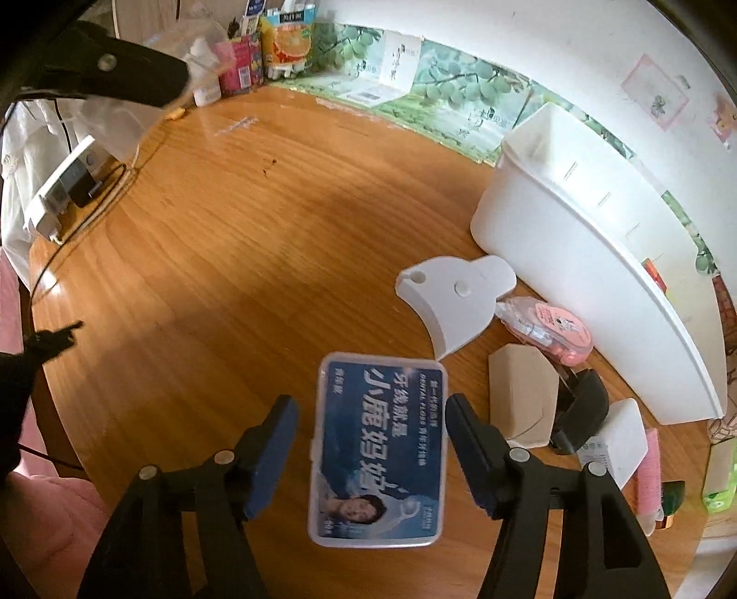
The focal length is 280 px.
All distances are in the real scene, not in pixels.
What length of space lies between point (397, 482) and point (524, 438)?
0.07m

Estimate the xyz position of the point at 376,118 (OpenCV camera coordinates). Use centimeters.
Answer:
(0.4, -24.2, 26.9)

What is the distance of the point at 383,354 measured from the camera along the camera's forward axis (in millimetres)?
164

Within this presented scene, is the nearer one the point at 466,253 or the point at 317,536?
the point at 317,536

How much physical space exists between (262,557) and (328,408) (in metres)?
0.10

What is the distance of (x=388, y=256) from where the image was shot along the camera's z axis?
19.0 cm

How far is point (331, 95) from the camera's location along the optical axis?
0.29 metres

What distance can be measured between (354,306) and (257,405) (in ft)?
0.27

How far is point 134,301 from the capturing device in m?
0.15

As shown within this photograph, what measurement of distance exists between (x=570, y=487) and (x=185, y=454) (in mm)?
182

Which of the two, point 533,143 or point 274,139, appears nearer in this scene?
point 274,139

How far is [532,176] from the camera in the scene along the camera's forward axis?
0.12m

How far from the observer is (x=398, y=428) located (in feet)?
0.38

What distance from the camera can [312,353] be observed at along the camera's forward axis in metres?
0.16

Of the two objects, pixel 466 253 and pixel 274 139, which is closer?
pixel 466 253

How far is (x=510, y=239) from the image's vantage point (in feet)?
0.57

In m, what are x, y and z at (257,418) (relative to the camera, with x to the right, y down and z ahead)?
(-0.063, 0.051, 0.141)

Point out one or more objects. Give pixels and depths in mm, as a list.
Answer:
- blue floss box (378, 449): 110 mm
